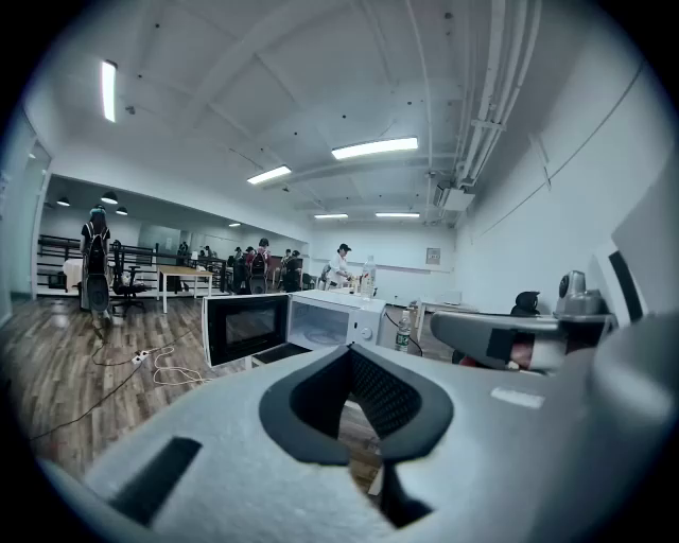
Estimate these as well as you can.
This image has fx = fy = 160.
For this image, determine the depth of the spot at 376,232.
5733 millimeters

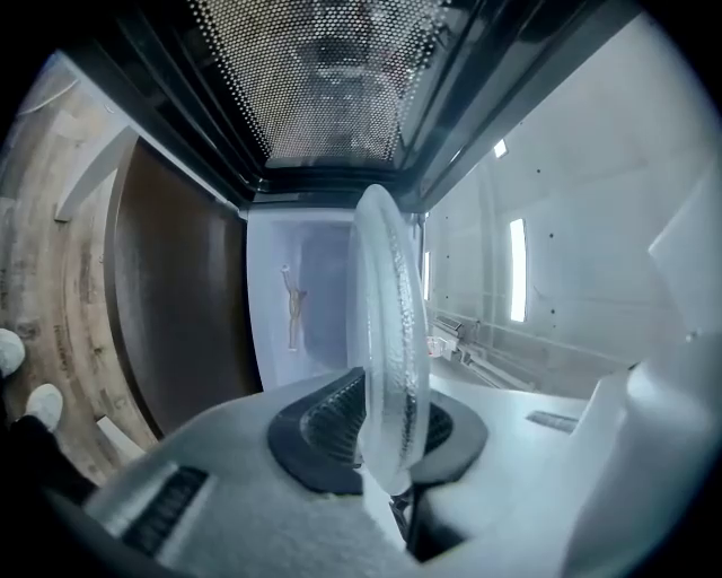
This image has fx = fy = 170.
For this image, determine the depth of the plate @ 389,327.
90 millimeters

